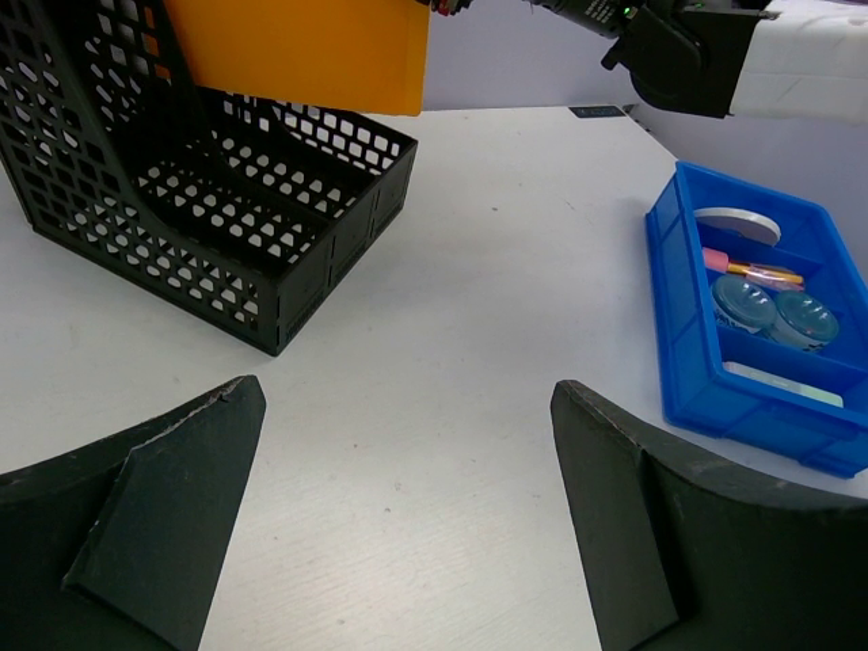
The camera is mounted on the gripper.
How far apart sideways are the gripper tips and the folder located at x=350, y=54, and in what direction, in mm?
49 millimeters to the left

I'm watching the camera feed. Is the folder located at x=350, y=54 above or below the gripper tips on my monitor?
above

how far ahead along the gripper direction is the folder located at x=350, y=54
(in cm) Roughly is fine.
31 centimeters

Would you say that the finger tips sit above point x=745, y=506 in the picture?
yes

